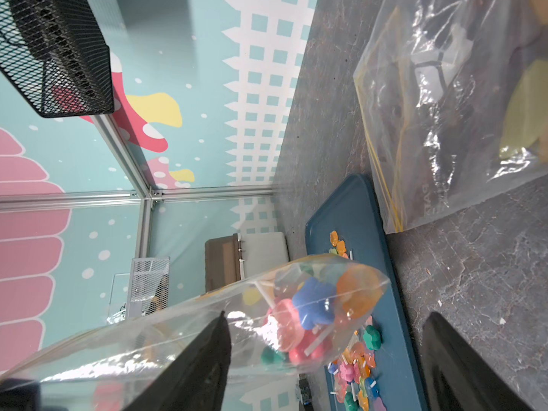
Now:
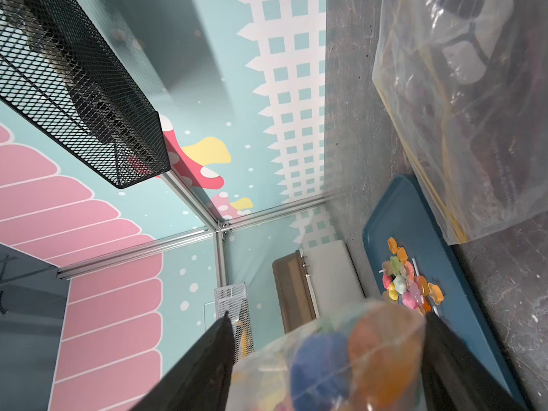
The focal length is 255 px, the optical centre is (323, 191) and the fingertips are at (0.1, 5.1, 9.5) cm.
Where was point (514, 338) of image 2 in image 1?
[421, 321]
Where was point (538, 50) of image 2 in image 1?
[481, 91]
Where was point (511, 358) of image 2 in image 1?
[415, 338]
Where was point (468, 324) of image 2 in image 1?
[388, 310]
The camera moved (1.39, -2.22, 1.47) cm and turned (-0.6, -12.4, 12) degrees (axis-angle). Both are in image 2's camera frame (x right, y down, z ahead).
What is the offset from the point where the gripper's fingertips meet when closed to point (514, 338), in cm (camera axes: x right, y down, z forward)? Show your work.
Same point in image 1: (421, 321)
Lens distortion: small
Corrected for the turn = (421, 321) rotated by (0.6, 12.4, -12) degrees = (520, 302)
Disparity in y = 302 − 338 = -36 px
Pixels from centre = 302 − 191 = 111 px
Depth = (focal length × move down − pixels from centre × move ahead) / disparity = (255 × (-2.22) − 111 × 1.47) / (-36) = (-566.1 − 163.17) / (-36) = -729.27 / (-36) = 20.3 cm
Right of the camera ≈ 15.3 cm
Down from the camera ≈ 11.0 cm
Offset = (right, down, depth) − fingertips = (15.3, 11.0, 20.3) − (0.1, 5.1, 9.5) = (15.2, 5.9, 10.8) cm
Between the fingers? no
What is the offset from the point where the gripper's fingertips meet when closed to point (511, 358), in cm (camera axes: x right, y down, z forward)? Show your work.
Same point in image 1: (415, 338)
Lens distortion: small
Corrected for the turn = (415, 338) rotated by (0.6, 12.4, -12) degrees = (516, 322)
Disparity in y = 322 − 358 = -36 px
Pixels from centre = 322 − 191 = 131 px
Depth = (focal length × move down − pixels from centre × move ahead) / disparity = (255 × (-2.22) − 131 × 1.47) / (-36) = (-566.1 − 192.57) / (-36) = -758.67 / (-36) = 21.1 cm
Right of the camera ≈ 15.6 cm
Down from the camera ≈ 13.0 cm
Offset = (right, down, depth) − fingertips = (15.6, 13.0, 21.1) − (0.1, 5.1, 9.5) = (15.5, 7.9, 11.6) cm
Between the fingers? no
